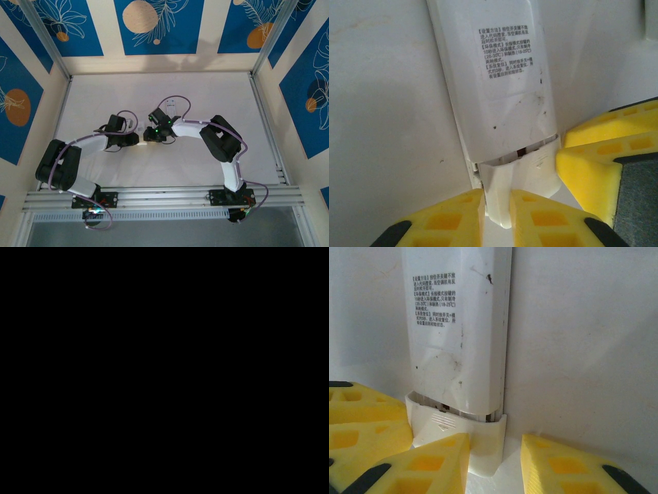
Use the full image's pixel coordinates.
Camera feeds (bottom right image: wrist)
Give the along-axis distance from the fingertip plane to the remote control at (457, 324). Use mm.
10mm.
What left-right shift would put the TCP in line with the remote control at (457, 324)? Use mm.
15mm left.
